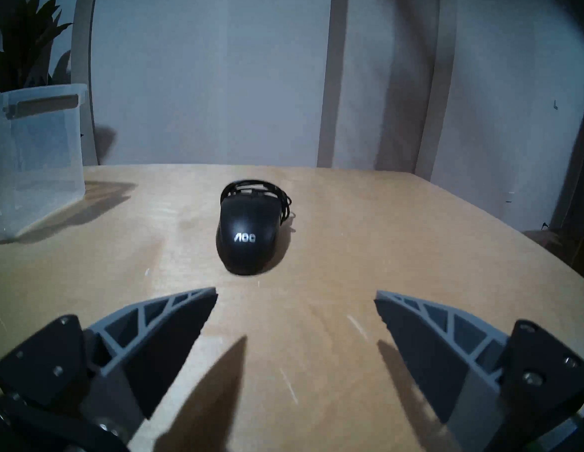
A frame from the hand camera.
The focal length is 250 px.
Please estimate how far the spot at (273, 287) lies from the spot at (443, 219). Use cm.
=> Around 27.7cm.
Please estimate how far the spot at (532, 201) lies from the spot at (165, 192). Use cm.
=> Around 284.8cm.
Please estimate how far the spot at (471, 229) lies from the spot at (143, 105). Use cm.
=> Around 157.3cm.
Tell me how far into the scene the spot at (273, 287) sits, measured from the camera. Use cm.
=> Estimated at 18.8cm.
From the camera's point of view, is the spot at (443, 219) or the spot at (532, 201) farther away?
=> The spot at (532, 201) is further.
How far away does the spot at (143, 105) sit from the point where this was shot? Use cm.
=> I'd say 123.7cm.
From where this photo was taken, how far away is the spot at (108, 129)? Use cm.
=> Somewhere near 125.0cm.
